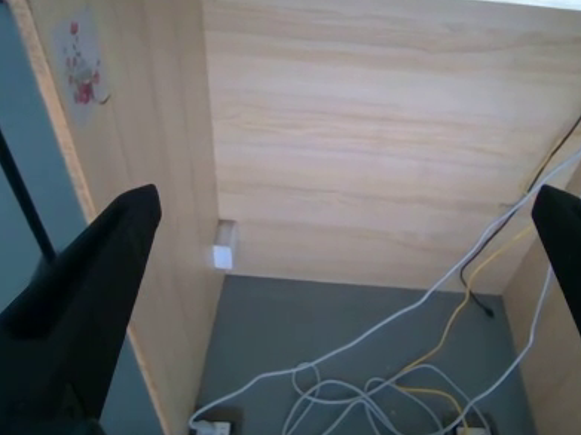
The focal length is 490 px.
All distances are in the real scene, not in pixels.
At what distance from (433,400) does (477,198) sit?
1.578 feet

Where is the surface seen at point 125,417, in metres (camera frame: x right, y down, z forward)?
(-0.360, 0.441, 1.097)

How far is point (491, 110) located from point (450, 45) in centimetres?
16.6

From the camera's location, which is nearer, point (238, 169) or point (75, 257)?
point (75, 257)

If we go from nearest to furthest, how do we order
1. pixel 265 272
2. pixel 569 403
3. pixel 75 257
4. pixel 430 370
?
pixel 75 257 → pixel 569 403 → pixel 430 370 → pixel 265 272

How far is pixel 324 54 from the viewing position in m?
0.88

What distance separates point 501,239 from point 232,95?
2.363ft

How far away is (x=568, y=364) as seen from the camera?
1003 mm

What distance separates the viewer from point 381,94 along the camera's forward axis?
36.59 inches

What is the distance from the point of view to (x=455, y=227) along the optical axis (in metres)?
1.17

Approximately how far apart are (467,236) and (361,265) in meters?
0.28

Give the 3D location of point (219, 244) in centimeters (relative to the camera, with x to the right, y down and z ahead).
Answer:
(-16.1, 6.3, 113.5)

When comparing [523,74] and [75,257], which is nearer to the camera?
[75,257]

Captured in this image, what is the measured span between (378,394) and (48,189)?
1.00m

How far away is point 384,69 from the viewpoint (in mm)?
892

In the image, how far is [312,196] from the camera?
1123 mm

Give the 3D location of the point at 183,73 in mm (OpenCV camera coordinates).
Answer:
(-154, -207, 725)

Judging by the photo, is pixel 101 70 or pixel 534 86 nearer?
pixel 101 70

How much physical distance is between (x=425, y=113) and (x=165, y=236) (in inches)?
21.58

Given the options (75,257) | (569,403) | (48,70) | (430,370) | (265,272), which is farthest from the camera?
(265,272)

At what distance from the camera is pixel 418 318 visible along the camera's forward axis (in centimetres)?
127.2

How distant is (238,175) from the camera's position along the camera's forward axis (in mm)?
1095

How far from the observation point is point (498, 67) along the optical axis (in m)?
0.88
